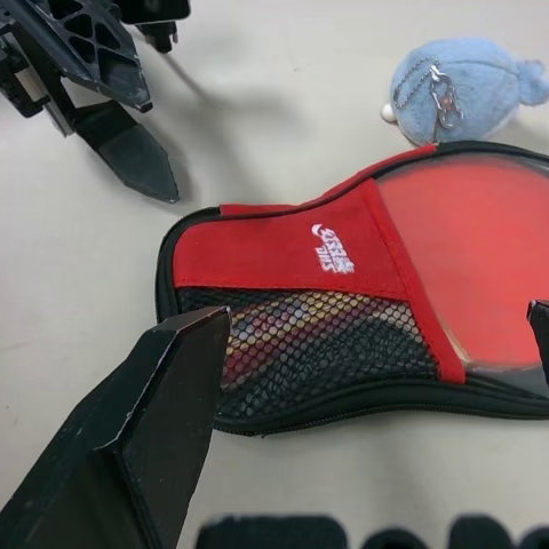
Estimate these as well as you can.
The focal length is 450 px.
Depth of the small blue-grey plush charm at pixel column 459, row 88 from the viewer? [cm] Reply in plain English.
The z-distance from the camera to the small blue-grey plush charm at pixel column 459, row 88 is 24.8 centimetres.
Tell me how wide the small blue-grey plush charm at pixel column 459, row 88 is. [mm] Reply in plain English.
The small blue-grey plush charm at pixel column 459, row 88 measures 56 millimetres across.
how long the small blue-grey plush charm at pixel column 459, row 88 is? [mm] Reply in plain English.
Measured along its longest side, the small blue-grey plush charm at pixel column 459, row 88 is about 87 millimetres.
